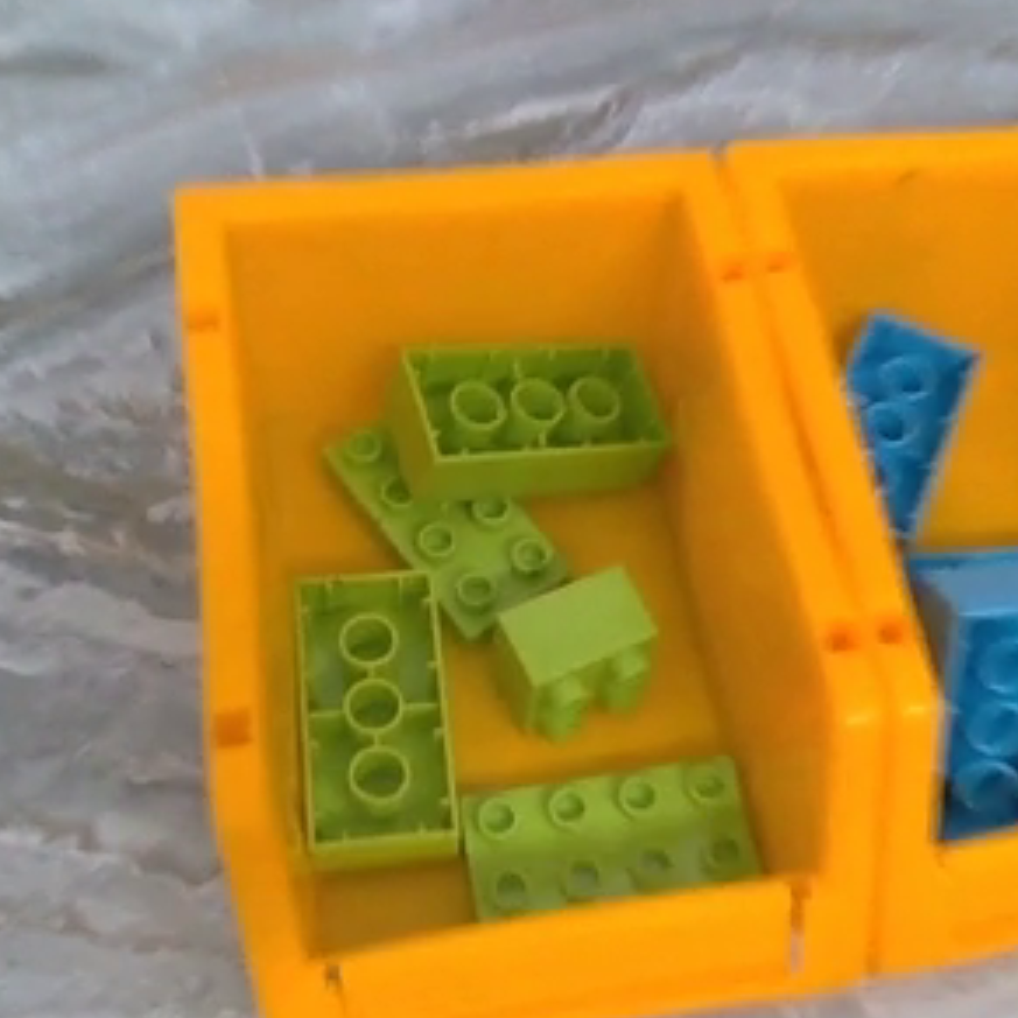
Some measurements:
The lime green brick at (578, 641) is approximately 38 mm in width.
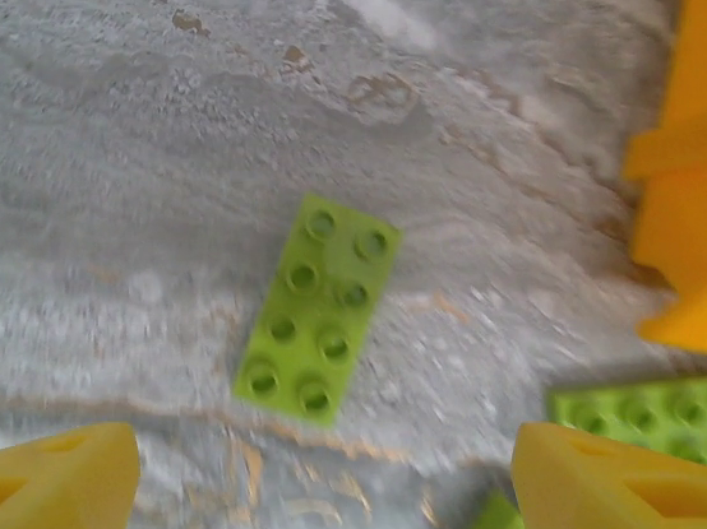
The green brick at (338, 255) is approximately 30 mm in width.
